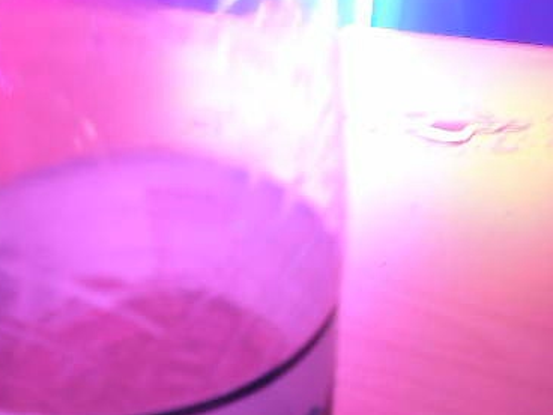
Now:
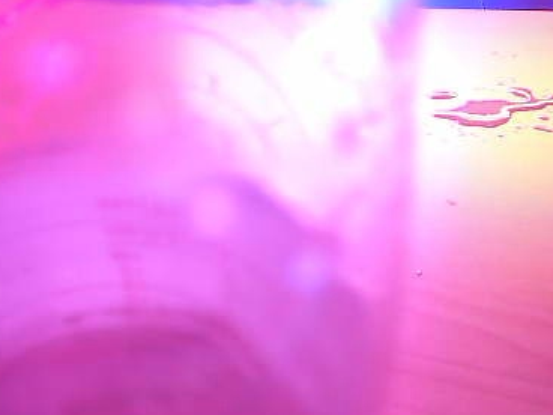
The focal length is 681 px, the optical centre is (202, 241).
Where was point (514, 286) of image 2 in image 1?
[460, 278]
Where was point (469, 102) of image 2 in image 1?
[437, 122]
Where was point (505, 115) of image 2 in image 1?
[467, 135]
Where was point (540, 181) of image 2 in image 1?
[491, 193]
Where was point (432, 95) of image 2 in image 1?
[406, 114]
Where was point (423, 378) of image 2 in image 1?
[378, 345]
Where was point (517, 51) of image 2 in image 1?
[484, 80]
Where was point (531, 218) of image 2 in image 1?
[480, 224]
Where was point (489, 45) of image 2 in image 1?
[459, 72]
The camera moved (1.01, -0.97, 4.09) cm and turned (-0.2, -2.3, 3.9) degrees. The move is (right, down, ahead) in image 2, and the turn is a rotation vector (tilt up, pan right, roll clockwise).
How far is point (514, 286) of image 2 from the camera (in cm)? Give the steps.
Match in image 1: (460, 278)
Lens distortion: small
Corrected for the turn = (460, 278) rotated by (0.2, 2.3, -3.9) degrees = (494, 257)
Disparity in y = 257 - 286 = -29 px
Pixels from centre = 257 - 241 = 16 px
Depth = (focal length · move down - pixels from centre · move ahead) / disparity = (681 · (-0.97) - 16 · 4.09) / (-29) = (-660.57 - 65.44) / (-29) = -726.01 / (-29) = 25.0 cm
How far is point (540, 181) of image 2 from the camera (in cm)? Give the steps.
Match in image 1: (491, 193)
Lens distortion: small
Corrected for the turn = (491, 193) rotated by (0.2, 2.3, -3.9) degrees = (520, 169)
Disparity in x = 520 - 540 = -20 px
Pixels from centre = 520 - 202 = 318 px
Depth = (focal length · move right - pixels from centre · move ahead) / disparity = (681 · 1.01 - 318 · 4.09) / (-20) = (687.81 - 1300.62) / (-20) = -612.81 / (-20) = 30.6 cm
